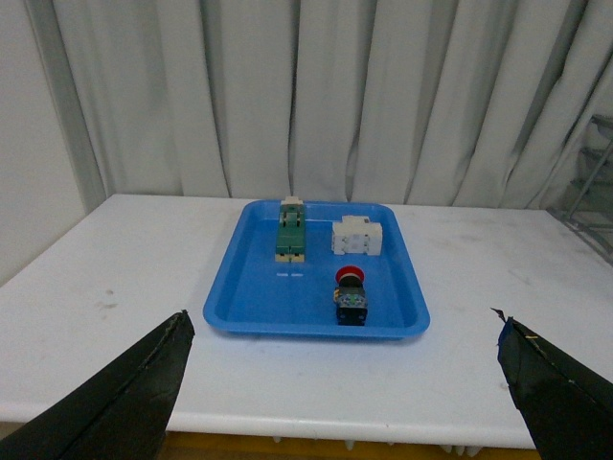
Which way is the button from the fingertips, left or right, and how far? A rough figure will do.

Right by 5 centimeters

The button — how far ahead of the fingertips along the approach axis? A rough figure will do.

29 centimeters

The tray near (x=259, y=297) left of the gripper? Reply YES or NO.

YES

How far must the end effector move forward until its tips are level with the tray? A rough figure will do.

32 centimeters

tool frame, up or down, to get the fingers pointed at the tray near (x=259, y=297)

Down

